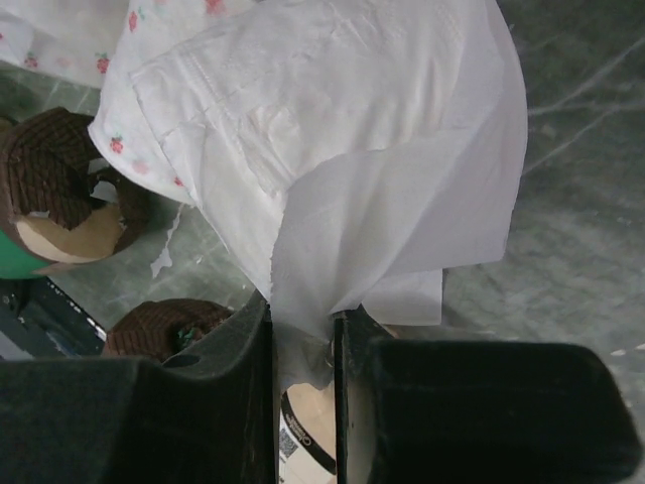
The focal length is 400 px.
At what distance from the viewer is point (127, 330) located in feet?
0.96

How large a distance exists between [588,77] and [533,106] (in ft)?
0.10

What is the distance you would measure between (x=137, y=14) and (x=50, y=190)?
147mm

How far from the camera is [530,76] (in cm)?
22.5

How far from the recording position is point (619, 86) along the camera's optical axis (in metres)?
0.21

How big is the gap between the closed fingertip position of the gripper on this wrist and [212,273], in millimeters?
224

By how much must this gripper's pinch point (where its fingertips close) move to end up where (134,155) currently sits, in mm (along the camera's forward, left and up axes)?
(63, 103, 62)

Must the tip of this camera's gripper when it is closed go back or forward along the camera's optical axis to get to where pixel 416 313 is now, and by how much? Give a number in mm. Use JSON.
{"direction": "forward", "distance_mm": 122}

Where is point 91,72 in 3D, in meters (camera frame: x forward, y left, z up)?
(0.238, 0.145, 0.101)

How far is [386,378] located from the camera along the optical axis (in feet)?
0.13

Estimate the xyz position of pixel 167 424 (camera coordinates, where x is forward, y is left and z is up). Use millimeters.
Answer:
(48, 20, -23)

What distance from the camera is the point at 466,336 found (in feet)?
0.91

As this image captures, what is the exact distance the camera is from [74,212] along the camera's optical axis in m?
0.28

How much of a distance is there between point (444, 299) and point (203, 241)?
0.674ft

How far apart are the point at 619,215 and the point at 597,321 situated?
0.07 metres

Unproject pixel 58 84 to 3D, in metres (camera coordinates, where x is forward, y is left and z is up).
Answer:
(0.358, 0.248, 0.142)

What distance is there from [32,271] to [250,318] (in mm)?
305

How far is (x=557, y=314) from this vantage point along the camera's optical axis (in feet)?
0.83

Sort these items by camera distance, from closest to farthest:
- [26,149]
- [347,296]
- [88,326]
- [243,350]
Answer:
[243,350] → [347,296] → [26,149] → [88,326]

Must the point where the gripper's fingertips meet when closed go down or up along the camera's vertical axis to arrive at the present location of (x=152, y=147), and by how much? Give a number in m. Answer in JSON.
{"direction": "up", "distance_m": 0.065}

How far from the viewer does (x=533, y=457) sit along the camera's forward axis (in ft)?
0.10

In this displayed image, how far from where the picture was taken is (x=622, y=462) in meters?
0.03

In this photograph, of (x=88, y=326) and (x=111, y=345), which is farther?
(x=88, y=326)

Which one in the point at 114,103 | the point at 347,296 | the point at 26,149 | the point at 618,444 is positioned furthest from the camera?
the point at 26,149

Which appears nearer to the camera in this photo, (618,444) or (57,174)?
(618,444)

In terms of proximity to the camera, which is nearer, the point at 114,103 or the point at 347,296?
the point at 347,296

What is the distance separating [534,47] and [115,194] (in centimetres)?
29.5
